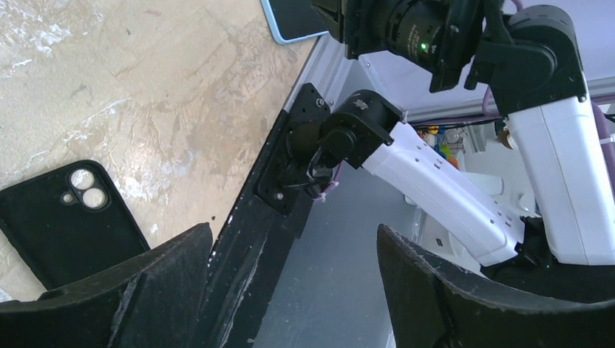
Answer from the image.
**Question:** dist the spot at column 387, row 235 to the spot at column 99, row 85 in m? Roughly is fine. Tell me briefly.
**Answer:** ~0.28 m

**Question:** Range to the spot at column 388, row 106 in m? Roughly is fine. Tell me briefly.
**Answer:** 0.38 m.

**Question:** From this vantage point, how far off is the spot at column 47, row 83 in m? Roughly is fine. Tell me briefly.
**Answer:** It's 0.25 m away.

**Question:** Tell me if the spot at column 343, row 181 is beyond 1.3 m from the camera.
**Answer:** No

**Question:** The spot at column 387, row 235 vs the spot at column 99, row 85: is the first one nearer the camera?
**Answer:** Yes

